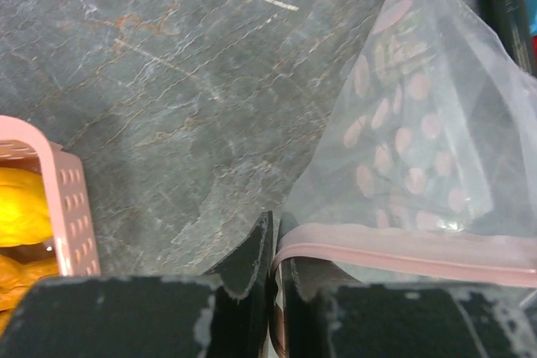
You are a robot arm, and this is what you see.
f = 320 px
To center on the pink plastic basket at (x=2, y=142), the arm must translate left.
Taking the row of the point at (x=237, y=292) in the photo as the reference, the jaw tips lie above it.
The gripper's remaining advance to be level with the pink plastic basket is 1.0 inches.
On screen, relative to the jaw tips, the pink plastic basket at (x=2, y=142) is higher.
